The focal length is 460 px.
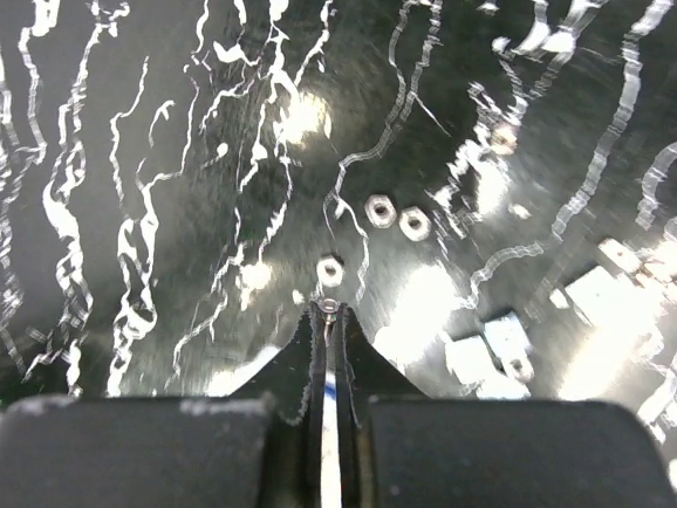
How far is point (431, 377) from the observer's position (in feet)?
0.84

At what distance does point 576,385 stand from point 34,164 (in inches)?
13.21

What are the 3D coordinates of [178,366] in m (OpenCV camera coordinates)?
(-0.104, 0.074, 0.296)

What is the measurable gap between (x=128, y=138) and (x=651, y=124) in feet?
0.85

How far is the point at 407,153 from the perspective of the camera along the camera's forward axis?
224mm

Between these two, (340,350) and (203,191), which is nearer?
(340,350)

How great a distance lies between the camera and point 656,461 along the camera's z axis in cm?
3.2

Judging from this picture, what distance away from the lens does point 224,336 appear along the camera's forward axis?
28.1 centimetres

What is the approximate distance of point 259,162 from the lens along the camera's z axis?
0.24 metres

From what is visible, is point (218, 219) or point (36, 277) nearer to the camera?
point (218, 219)

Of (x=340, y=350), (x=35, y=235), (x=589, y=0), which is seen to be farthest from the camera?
(x=35, y=235)

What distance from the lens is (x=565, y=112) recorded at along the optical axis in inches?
7.98

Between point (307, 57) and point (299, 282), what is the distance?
0.384 feet

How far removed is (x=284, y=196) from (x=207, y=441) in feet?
0.71

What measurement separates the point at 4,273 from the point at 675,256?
39.5cm

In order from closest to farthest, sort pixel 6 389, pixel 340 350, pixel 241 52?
pixel 340 350 < pixel 241 52 < pixel 6 389

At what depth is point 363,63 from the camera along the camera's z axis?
216 mm

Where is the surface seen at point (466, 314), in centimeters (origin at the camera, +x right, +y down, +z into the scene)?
(6.7, 3.2, 24.1)

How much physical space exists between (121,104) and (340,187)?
0.430 feet

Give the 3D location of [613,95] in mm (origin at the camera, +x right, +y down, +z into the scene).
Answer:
(118, -68, 196)

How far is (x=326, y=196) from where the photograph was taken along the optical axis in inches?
9.42

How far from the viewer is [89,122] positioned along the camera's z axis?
0.849ft

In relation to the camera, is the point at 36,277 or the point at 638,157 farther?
the point at 36,277
